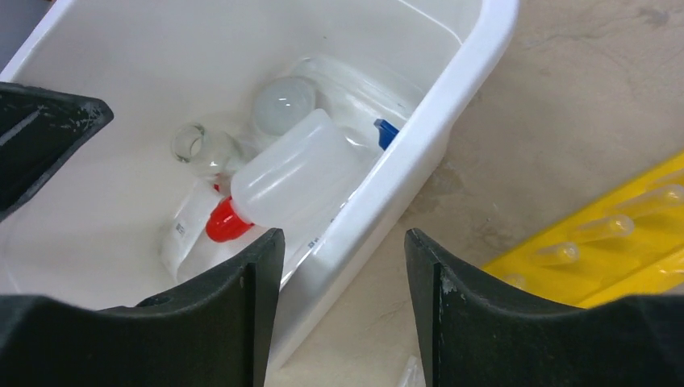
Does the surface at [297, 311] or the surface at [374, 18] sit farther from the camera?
The surface at [374, 18].
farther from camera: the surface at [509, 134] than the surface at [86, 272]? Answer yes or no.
Yes.
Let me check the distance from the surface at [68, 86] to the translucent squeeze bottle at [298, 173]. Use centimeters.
15.9 cm.
